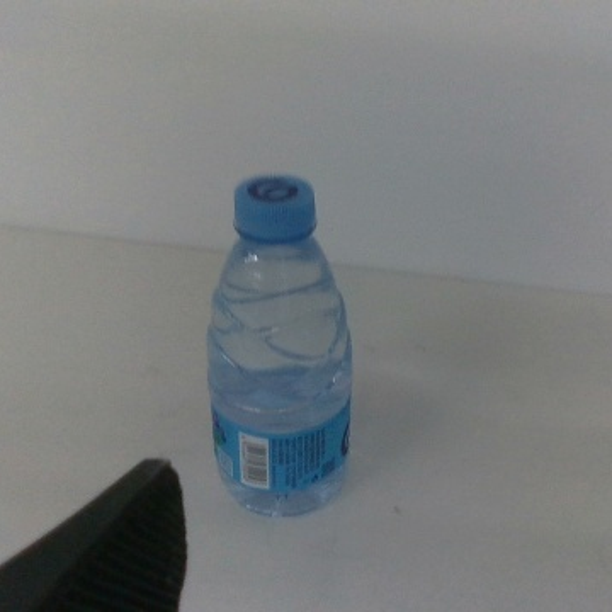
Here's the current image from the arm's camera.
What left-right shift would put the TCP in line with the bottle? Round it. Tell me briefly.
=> Estimate: 4 cm to the left.
